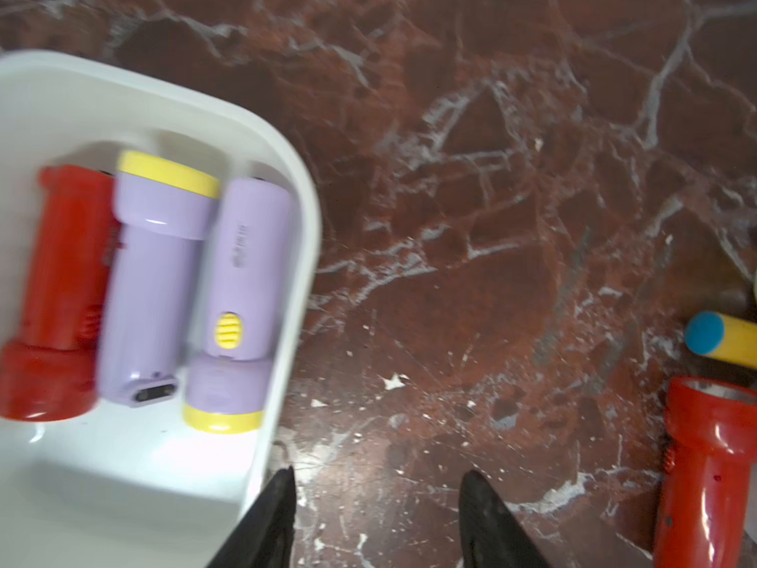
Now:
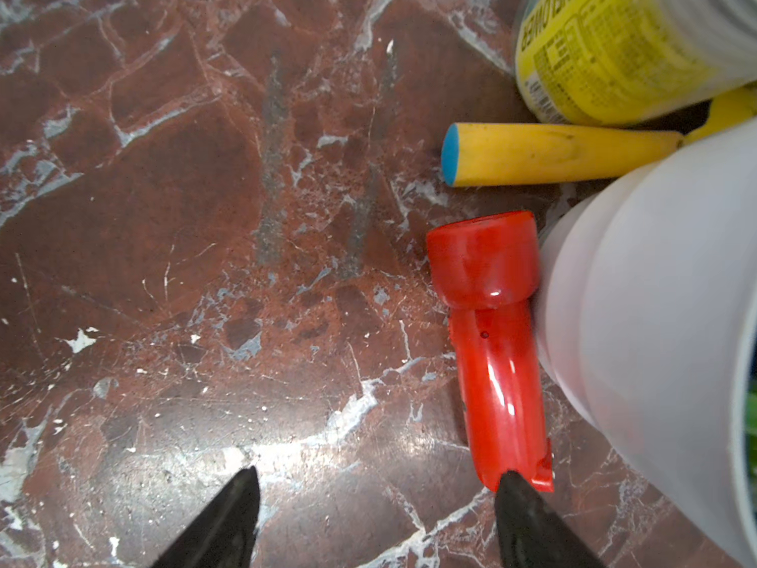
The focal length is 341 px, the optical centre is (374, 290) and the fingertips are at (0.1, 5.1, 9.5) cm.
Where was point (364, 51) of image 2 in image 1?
[650, 237]
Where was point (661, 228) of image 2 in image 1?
out of view
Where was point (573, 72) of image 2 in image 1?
out of view
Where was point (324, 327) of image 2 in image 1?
[564, 423]
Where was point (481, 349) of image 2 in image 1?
[704, 486]
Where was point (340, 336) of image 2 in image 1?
[573, 433]
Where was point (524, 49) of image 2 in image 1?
out of view
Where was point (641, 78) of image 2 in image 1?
out of view
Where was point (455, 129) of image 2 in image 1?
[717, 318]
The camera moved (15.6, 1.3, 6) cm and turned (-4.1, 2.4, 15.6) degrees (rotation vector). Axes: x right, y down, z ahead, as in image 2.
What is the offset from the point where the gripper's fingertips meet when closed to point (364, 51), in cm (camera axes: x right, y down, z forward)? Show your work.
Same point in image 1: (650, 237)
Lens distortion: small
With the camera's turn undone = (650, 237) rotated by (4.1, -2.4, -15.6) degrees = (606, 144)
Parallax in x = 606 - 364 = 242 px
Pixels from centre = 606 - 374 = 232 px
Depth = (focal length * move right - pixels from centre * move ahead) / parallax = (341 * 15.6 - 232 * 6) / 242 = (5319.6 - 1392) / 242 = 3927.6 / 242 = 16.2 cm
Right of the camera: about -0.5 cm
Down from the camera: about -10.6 cm
From the fingertips = (right, down, depth) - fingertips = (-0.5, -10.6, 16.2) - (0.1, 5.1, 9.5) = (-0.6, -15.7, 6.7) cm
Between the fingers? no
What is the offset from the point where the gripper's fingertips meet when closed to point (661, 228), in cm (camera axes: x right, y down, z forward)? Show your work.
Same point in image 1: out of view, so can't triangulate
Estimated depth: about 9.2 cm
Right of the camera = (x - centre x) * depth / focal length = (661 - 374) * 9.2 / 341 = 7.7 cm
Down from the camera = (y - centre y) * depth / focal length = (228 - 290) * 9.2 / 341 = -1.7 cm
From the fingertips = (right, down, depth) - fingertips = (7.7, -1.7, 9.2) - (0.1, 5.1, 9.5) = (7.6, -6.8, -0.3) cm
Between the fingers? no
